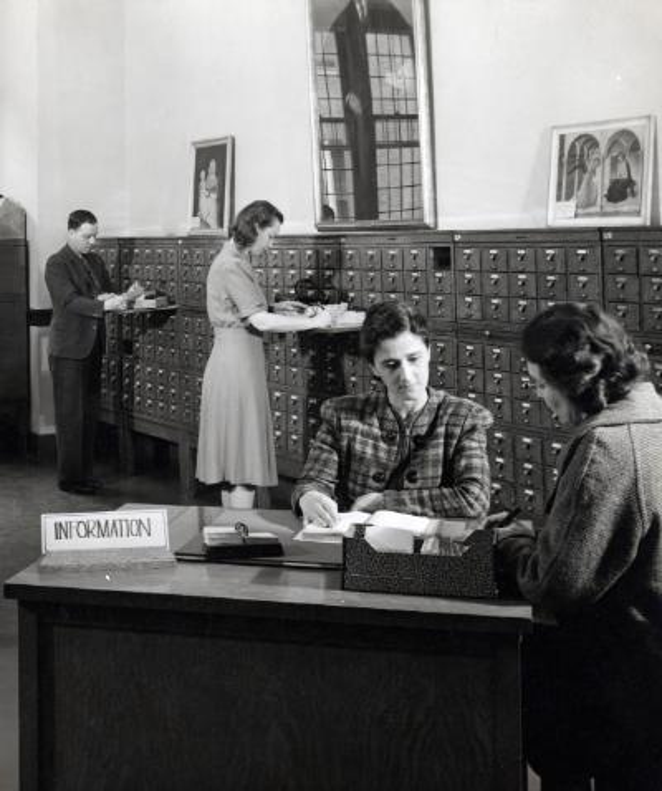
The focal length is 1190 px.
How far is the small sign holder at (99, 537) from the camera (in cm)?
286.5
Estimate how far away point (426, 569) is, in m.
2.578
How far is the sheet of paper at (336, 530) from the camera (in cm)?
313.9
